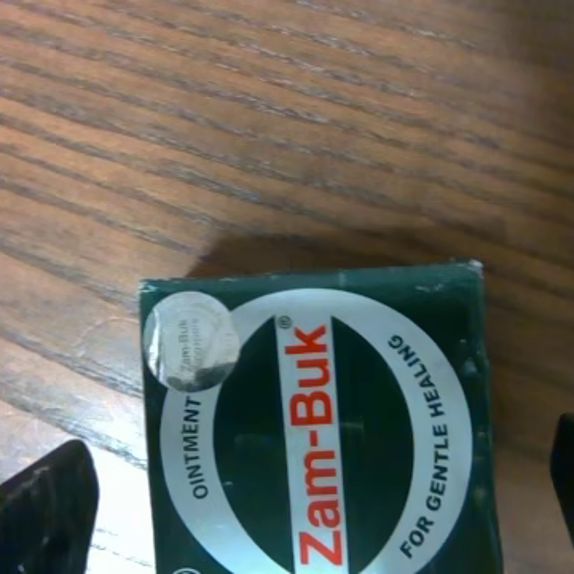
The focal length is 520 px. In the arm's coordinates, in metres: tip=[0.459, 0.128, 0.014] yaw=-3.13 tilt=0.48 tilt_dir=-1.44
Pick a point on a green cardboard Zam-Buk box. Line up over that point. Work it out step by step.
Green cardboard Zam-Buk box: at (316, 372)
Spot straight below the gripper: (305, 474)
Error right in the image ≈ 0.002 m
Error up in the image ≈ 0.019 m
Image right, in the arm's axes = (cos(yaw), sin(yaw)) = (cos(-3.13), sin(-3.13)) = (-1.000, -0.012)
Image up, in the arm's axes = (-sin(yaw), cos(yaw)) = (0.012, -1.000)
Move = error right * image right + error up * image up = 0.002 * (-1.000, -0.012) + 0.019 * (0.012, -1.000) = (-0.002, -0.019) m
Target = tip + move = (0.459, 0.128) + (-0.002, -0.019) = (0.457, 0.109) m
Distance to move = sqrt((-0.002)^2 + (-0.019)^2) = 0.019 m
Lined up to begin with (within 0.02 m)? 0.019 < 0.02, so yes
